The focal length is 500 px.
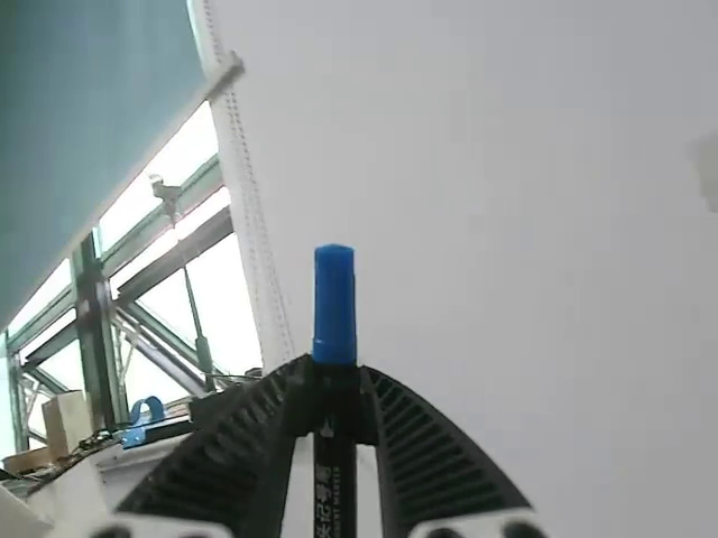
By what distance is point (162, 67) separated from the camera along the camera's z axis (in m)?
1.414

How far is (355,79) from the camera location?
27.03 inches

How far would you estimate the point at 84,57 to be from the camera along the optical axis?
1685mm

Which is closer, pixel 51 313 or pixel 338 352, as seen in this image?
pixel 338 352

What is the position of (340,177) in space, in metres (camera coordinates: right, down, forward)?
(-0.039, -0.128, 0.700)

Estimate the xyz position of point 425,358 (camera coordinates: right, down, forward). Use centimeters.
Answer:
(6.8, 10.6, 60.7)

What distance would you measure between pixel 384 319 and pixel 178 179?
41.66 inches

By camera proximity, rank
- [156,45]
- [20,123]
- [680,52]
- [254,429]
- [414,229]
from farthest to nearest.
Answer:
[20,123] → [156,45] → [414,229] → [680,52] → [254,429]

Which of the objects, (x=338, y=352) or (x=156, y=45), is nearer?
(x=338, y=352)

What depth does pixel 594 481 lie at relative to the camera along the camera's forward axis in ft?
1.578

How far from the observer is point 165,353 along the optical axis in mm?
1587

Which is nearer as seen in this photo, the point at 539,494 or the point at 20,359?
the point at 539,494

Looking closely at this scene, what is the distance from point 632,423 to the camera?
0.457 metres

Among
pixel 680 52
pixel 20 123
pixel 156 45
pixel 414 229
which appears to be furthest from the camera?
pixel 20 123

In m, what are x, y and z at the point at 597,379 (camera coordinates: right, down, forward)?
(0.214, 0.103, 0.476)

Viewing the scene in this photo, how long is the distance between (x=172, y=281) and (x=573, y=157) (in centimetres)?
132.9

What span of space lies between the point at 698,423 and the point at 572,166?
253 mm

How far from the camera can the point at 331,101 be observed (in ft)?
2.333

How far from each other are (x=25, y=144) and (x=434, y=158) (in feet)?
6.499

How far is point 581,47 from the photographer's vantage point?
495 millimetres

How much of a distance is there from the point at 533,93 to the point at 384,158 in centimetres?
20.0

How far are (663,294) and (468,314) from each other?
19.3cm

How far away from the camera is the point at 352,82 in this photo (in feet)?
2.261
